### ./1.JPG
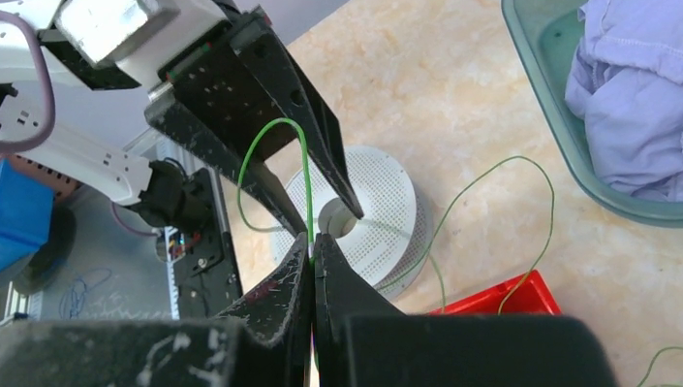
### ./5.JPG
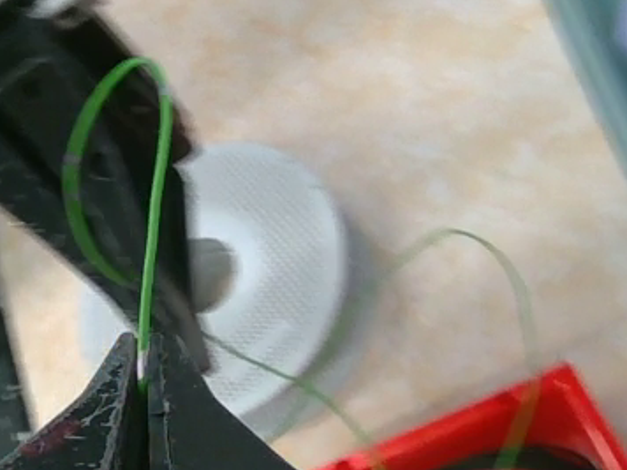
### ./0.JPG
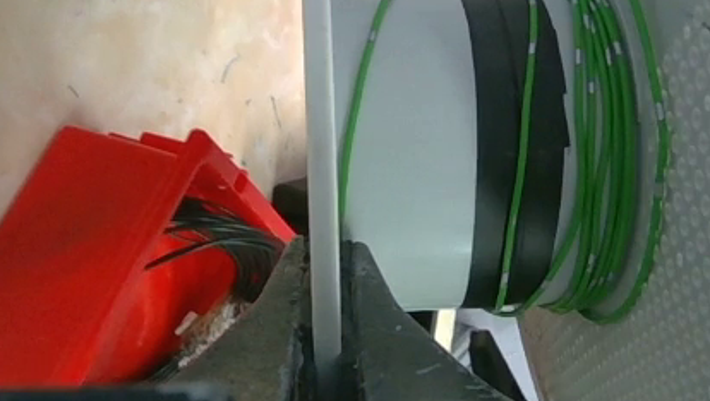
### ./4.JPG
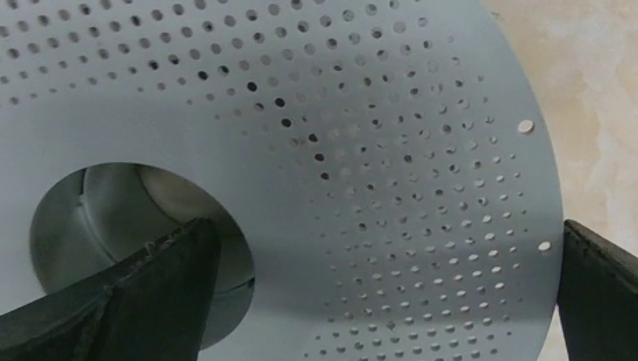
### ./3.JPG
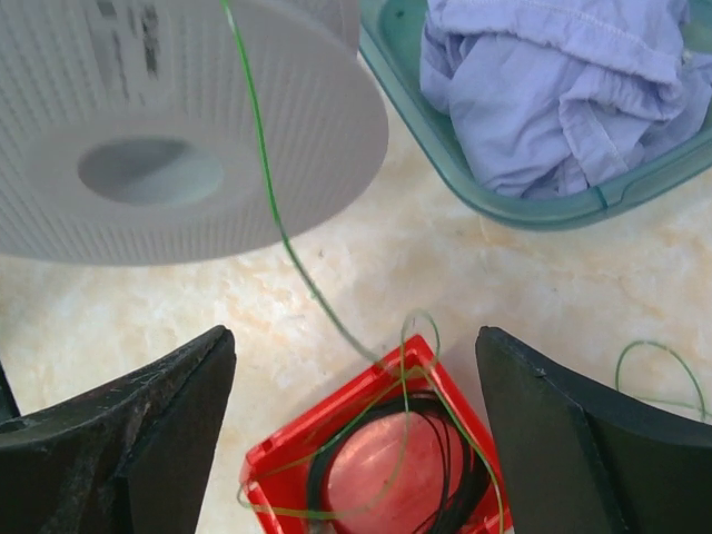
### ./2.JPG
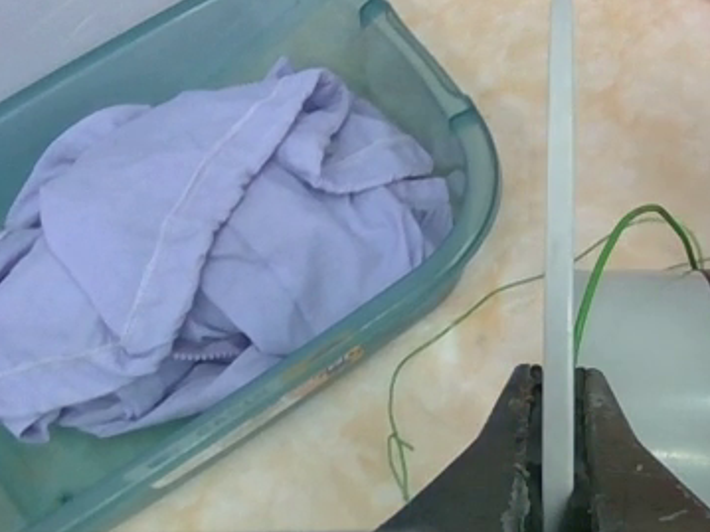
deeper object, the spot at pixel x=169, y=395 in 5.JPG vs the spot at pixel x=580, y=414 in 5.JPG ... the spot at pixel x=580, y=414 in 5.JPG
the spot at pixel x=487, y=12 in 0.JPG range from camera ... 0.164 metres
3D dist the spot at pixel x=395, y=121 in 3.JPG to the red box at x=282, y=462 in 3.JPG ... 0.307 metres
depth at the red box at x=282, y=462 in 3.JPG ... 0.351 metres
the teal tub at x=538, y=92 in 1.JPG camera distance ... 0.443 metres
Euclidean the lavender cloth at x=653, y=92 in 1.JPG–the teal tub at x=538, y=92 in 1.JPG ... 0.099 metres
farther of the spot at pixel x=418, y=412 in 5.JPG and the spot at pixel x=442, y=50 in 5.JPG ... the spot at pixel x=442, y=50 in 5.JPG
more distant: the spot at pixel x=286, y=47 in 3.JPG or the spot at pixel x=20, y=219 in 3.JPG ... the spot at pixel x=20, y=219 in 3.JPG
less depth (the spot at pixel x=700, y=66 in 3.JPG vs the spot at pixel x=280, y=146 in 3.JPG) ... the spot at pixel x=280, y=146 in 3.JPG
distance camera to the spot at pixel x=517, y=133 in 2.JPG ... 0.538 metres
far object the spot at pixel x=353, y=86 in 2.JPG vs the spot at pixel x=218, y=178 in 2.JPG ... the spot at pixel x=353, y=86 in 2.JPG
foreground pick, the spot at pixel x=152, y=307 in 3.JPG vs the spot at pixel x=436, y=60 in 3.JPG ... the spot at pixel x=436, y=60 in 3.JPG
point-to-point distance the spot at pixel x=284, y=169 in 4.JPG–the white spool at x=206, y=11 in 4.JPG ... 0.037 metres
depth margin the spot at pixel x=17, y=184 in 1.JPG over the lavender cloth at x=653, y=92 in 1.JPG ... 0.387 metres
